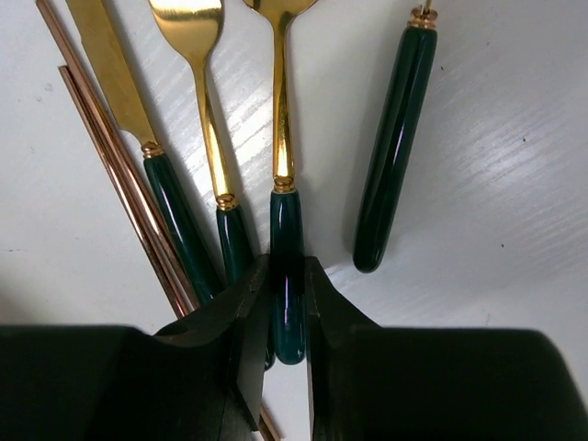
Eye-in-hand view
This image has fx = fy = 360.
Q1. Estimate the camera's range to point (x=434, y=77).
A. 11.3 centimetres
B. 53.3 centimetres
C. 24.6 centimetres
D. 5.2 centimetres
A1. A. 11.3 centimetres

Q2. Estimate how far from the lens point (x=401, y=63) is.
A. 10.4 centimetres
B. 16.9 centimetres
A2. A. 10.4 centimetres

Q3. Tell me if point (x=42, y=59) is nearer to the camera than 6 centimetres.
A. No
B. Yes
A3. A. No

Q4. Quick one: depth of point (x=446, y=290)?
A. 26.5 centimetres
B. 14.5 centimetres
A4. B. 14.5 centimetres

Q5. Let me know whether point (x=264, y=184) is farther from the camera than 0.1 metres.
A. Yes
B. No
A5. A. Yes

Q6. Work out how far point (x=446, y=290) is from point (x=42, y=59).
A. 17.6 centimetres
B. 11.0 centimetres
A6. A. 17.6 centimetres

